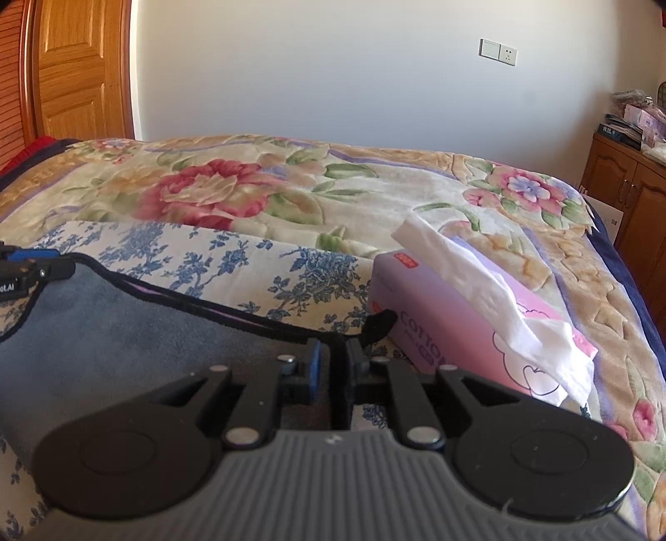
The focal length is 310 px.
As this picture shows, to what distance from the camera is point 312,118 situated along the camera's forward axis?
1.352 m

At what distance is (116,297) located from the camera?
8.91 inches

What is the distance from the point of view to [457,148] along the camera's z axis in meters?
1.280

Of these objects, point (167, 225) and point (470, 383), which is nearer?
point (470, 383)

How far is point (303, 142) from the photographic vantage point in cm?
66.0

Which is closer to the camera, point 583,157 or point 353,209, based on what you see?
point 353,209

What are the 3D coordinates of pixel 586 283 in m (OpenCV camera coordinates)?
(0.364, 0.016, 0.335)

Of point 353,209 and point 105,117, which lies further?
point 105,117

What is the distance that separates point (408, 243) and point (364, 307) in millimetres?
86

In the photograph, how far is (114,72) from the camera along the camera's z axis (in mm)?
1127

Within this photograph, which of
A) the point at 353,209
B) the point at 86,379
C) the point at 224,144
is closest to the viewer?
the point at 86,379

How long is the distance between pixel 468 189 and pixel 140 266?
21.97 inches

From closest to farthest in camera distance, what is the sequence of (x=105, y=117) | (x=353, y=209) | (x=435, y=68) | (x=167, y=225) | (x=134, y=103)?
(x=167, y=225) → (x=353, y=209) → (x=435, y=68) → (x=105, y=117) → (x=134, y=103)

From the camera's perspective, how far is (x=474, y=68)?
1039 mm

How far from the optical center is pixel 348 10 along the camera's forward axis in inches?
39.40

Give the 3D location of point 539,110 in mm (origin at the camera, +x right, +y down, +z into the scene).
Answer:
(956, -757, 1053)

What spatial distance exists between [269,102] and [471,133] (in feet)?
3.224

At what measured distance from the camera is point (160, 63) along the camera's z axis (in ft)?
4.104

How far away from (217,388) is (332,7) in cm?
153.2

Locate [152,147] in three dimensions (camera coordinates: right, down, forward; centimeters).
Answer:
(-50.3, -34.7, 69.5)

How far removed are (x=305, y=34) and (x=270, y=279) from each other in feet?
4.525

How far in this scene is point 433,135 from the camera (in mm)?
1276
